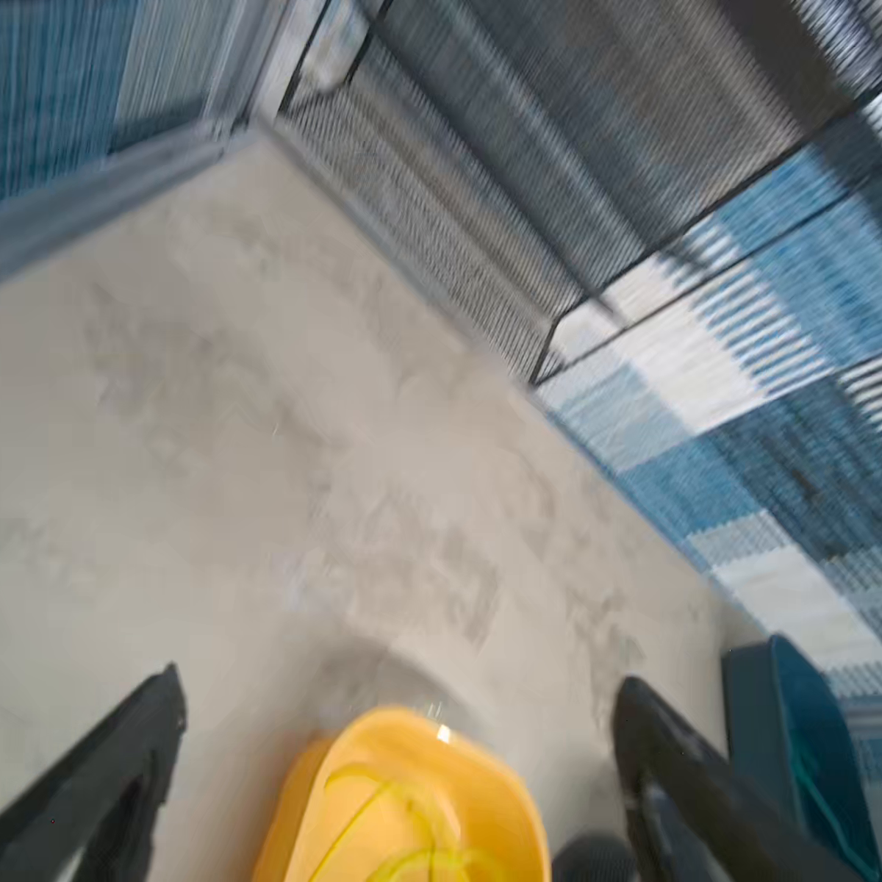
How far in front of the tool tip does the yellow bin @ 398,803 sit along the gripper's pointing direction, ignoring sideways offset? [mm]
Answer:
Approx. 122 mm
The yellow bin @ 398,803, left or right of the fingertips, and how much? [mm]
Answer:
3 mm right
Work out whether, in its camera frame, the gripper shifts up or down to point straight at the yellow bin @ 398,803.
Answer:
Down
